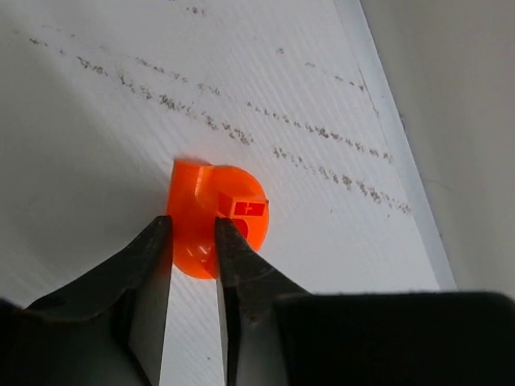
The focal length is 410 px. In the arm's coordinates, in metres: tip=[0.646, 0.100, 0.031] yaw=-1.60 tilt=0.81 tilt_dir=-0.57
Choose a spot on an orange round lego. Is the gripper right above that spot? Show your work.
Orange round lego: pixel (224, 209)
Where the gripper would land: (189, 224)
Error right in the picture ≈ 0.013 m
Error up in the picture ≈ 0.004 m
Picture right, in the arm's axes = (cos(yaw), sin(yaw)) = (cos(-1.60), sin(-1.60)) = (-0.029, -1.000)
Picture up, in the arm's axes = (-sin(yaw), cos(yaw)) = (1.000, -0.029)
Move = error right × picture right + error up × picture up = 0.013 × (-0.029, -1.000) + 0.004 × (1.000, -0.029) = (0.004, -0.013) m
Target = tip + move = (0.646, 0.100) + (0.004, -0.013) = (0.650, 0.087) m
Distance to move = √(0.004² + (-0.013)²) = 0.014 m
Lined up (within 0.02 m)? 0.014 < 0.02, so yes
